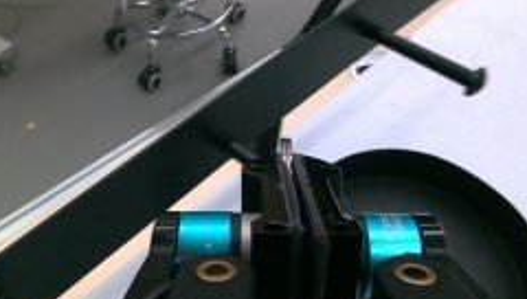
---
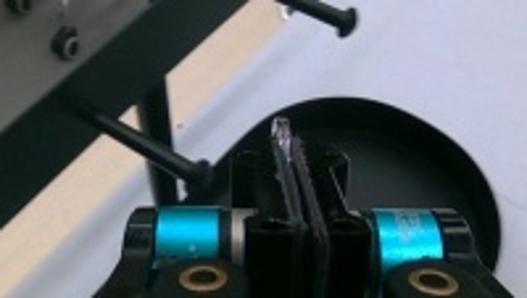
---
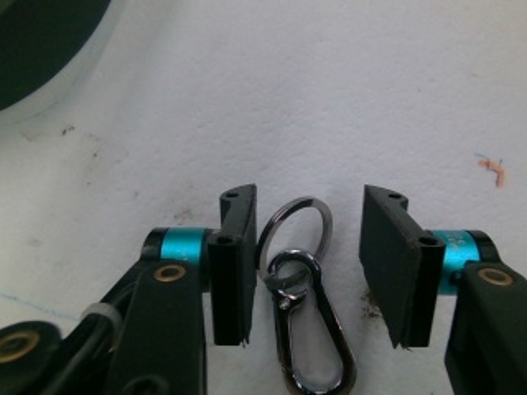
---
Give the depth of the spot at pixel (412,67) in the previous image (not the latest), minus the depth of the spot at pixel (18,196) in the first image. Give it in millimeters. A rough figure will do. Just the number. -673
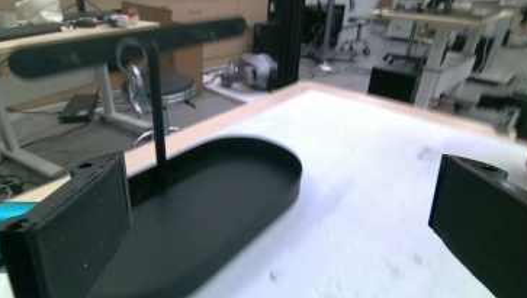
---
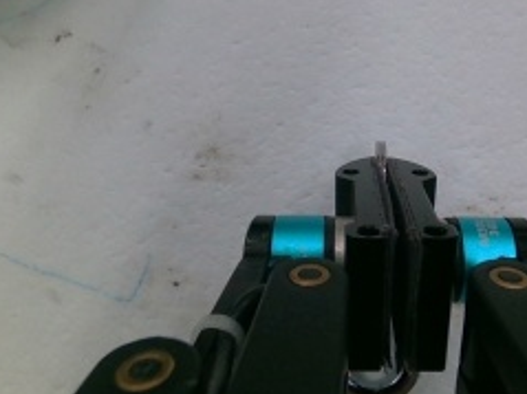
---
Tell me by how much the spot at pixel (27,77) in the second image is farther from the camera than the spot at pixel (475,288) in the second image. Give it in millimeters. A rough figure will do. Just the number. 1186
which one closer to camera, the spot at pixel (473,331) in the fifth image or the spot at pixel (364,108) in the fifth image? spot at pixel (473,331) in the fifth image
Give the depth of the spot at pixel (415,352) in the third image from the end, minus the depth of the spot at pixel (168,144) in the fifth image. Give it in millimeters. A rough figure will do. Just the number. -21
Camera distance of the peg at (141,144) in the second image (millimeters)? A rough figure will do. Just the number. 137
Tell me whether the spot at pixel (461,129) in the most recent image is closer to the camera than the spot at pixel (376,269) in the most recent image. no
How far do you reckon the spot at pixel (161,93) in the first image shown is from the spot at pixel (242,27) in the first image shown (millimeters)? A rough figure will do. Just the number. 353
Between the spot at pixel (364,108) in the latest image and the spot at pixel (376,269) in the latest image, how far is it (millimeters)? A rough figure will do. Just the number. 60
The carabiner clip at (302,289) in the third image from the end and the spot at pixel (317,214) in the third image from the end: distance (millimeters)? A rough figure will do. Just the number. 25
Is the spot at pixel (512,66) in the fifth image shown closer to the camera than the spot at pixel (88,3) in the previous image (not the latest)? yes
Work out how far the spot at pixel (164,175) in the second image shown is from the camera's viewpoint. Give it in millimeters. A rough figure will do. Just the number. 240
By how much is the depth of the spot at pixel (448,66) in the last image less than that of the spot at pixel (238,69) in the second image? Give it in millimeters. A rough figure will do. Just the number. 282
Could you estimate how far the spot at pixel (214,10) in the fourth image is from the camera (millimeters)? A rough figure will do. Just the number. 3039
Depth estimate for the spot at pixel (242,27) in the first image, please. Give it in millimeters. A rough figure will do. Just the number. 1483
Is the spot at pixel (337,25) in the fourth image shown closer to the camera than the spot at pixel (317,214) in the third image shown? no
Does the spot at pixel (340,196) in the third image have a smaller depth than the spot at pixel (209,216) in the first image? no
